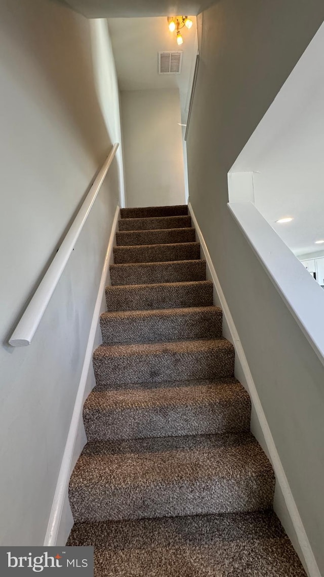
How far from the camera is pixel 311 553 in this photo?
830 millimetres

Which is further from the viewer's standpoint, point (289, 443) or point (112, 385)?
point (112, 385)

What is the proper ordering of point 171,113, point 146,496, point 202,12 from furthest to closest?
point 171,113 → point 202,12 → point 146,496

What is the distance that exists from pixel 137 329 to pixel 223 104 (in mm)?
1294

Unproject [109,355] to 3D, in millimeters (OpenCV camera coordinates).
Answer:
(-279, 351, 1454)

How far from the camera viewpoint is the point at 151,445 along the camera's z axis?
1.19 meters

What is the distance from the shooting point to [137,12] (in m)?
1.71

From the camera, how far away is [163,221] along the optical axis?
272 cm

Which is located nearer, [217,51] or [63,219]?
[63,219]

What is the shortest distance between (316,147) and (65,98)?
121 cm

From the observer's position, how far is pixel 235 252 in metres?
1.42

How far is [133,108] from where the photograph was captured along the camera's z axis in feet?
13.8

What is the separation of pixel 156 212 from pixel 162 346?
73.7 inches

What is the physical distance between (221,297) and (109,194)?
1525mm

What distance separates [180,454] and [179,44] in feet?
13.6

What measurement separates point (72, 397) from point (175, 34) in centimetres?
411

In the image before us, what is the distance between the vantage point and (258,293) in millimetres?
1144

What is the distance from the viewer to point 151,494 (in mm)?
1002

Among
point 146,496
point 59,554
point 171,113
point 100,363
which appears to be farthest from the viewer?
point 171,113

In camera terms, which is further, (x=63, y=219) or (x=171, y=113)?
(x=171, y=113)

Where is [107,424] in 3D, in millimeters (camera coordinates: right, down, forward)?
(-242, 602, 1226)

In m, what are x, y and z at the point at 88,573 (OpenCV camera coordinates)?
(-0.21, 0.83, 0.81)

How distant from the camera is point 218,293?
1.76 meters
